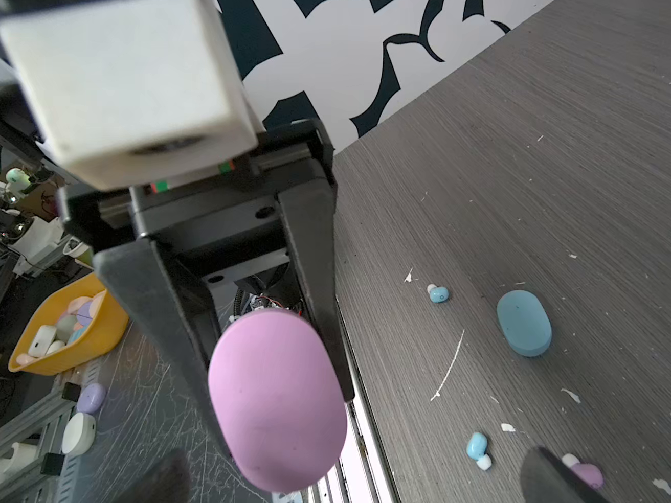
Operator: Need the pink charging case seen at [277, 400]'s length.
Robot: 5.8 cm.
Operator: Please report the distance between the lens and the pink charging case seen at [277, 400].
Robot: 11.1 cm.
Operator: Measure the straight-line distance from the blue case seen at [524, 323] to the pink charging case seen at [277, 400].
Robot: 27.3 cm.
Operator: Give your best guess for how wide the blue case seen at [524, 323] is.
Robot: 4.2 cm.
Operator: how wide the pink charging case seen at [277, 400] is?
Robot: 4.0 cm.
